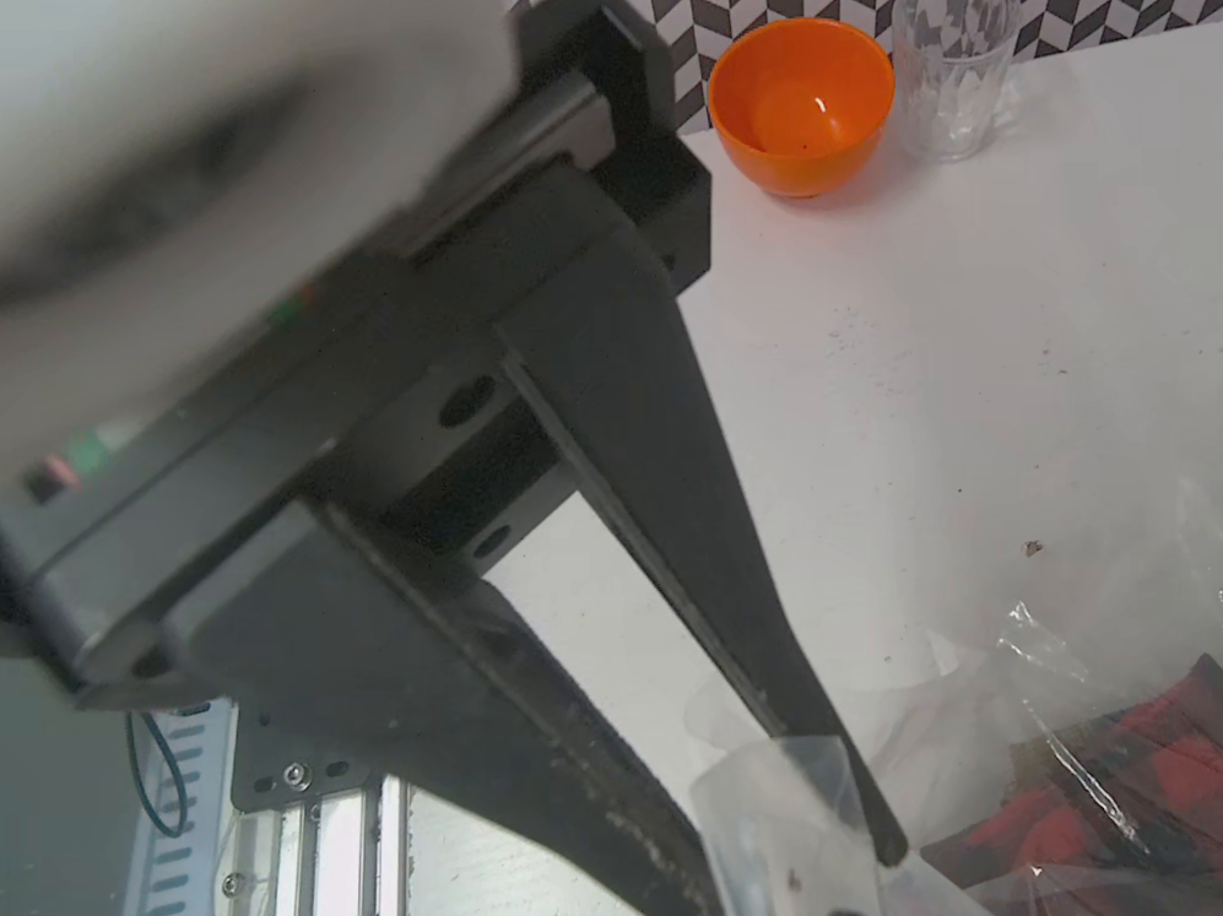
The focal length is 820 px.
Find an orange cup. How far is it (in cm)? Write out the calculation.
Pixel: (802, 86)
Edge pixels: (709, 107), (889, 107)
Size in the image = 889 − 709 = 180 px
Actual size ≈ 11.5 cm
Depth = focal length × actual size / size in the image = 820 × 11.5 / 180 = 52.4 cm
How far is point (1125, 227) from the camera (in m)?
0.513
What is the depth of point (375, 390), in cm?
8.5
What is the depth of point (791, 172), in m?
0.499
